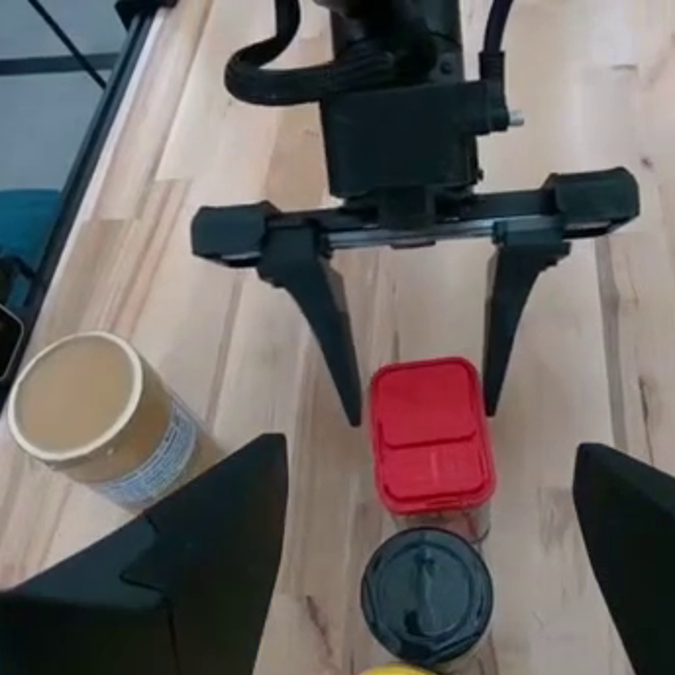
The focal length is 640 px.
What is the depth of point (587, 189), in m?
0.245
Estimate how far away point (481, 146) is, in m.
0.446
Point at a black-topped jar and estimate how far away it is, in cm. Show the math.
Position in the image: (426, 591)
Endpoints: (363, 575), (489, 617)
Span in pixels = √((489 - 363)² + (617 - 575)²) = 133 px
Physical span ≈ 4.4 cm
Depth = focal length × physical span / span in pixels = 640 × 4.4 / 133 = 21.2 cm
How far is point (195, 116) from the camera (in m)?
0.502
